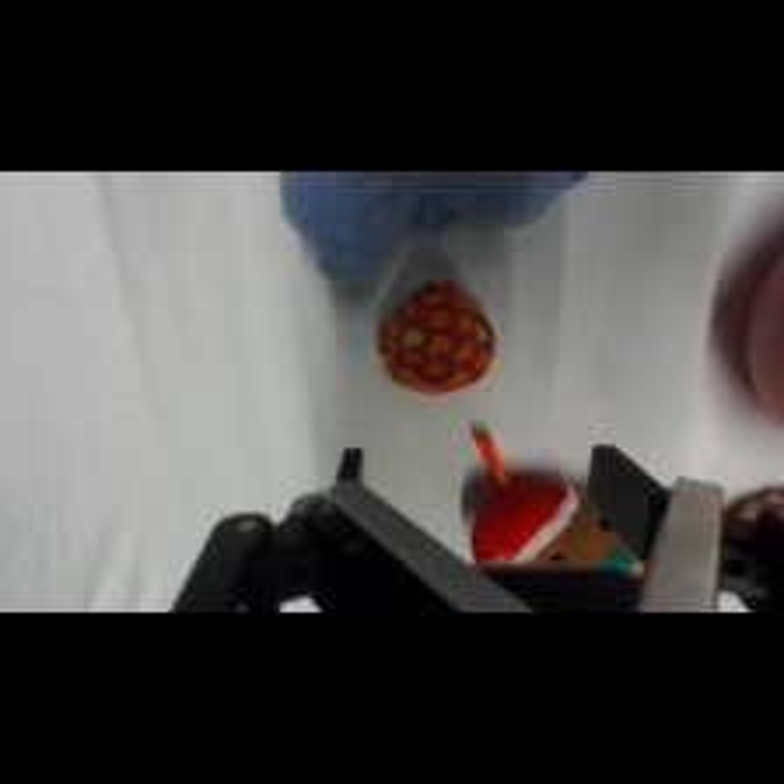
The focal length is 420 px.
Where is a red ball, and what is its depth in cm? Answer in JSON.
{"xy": [435, 337], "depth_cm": 22.4}
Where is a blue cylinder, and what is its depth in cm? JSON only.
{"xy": [428, 218], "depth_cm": 22.0}
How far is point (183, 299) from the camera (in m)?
0.273
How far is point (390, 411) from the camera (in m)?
0.293
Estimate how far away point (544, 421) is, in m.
0.292
